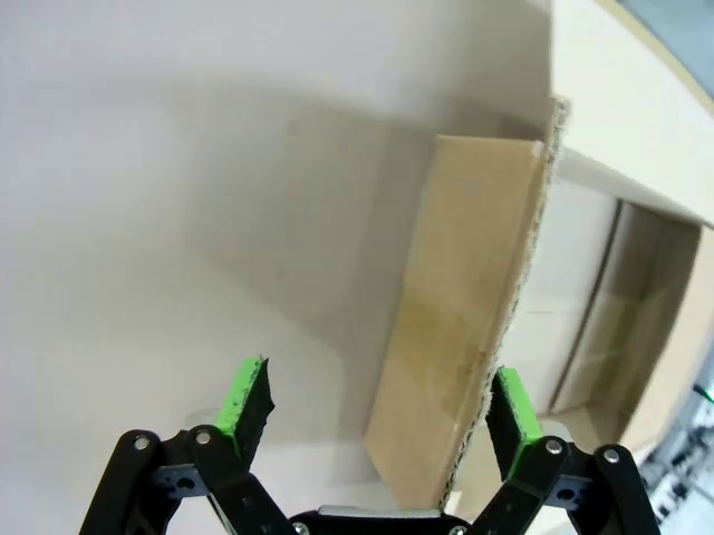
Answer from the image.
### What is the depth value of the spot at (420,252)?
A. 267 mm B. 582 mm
A

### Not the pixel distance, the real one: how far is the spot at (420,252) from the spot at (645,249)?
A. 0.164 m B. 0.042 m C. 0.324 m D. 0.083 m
C

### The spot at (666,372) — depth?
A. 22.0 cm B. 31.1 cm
B

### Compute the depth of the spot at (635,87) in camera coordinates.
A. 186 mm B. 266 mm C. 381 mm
A

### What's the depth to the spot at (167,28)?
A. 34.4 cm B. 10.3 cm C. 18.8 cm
C

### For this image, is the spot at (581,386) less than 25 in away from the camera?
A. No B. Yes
B

